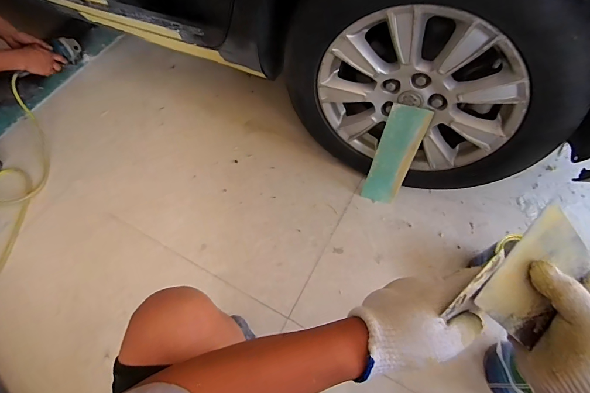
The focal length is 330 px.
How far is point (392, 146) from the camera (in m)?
0.906
